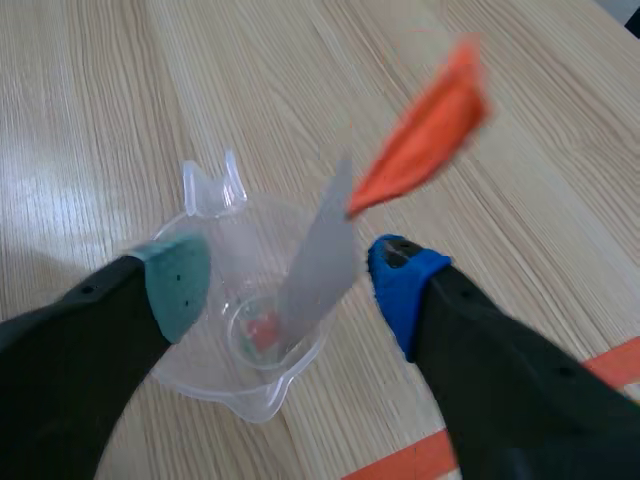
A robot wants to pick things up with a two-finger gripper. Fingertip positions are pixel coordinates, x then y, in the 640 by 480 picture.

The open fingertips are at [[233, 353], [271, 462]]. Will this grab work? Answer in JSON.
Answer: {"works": true}

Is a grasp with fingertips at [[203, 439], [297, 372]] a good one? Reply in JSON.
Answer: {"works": false, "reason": "finger_hits_object"}

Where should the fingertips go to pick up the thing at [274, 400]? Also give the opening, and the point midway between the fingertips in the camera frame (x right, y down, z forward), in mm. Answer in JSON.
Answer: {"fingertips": [[251, 365], [260, 452]], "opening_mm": 37, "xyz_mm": [-32, 76, 176]}

